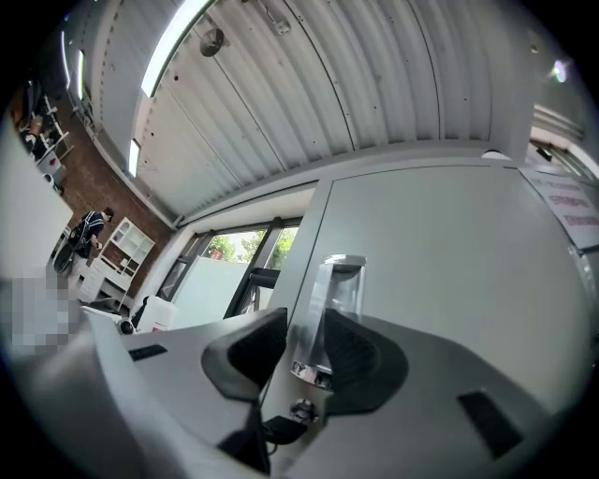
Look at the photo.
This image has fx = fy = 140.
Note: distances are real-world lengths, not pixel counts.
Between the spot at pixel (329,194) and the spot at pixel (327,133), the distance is 117.9 cm.
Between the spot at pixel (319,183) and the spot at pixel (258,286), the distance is 118.6 cm.
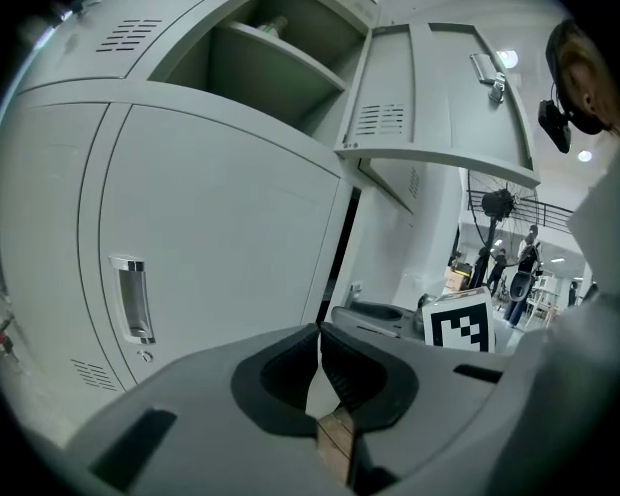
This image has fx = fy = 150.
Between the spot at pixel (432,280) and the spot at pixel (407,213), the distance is 27.4 cm.
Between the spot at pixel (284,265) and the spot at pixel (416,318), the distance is 17.1 cm.
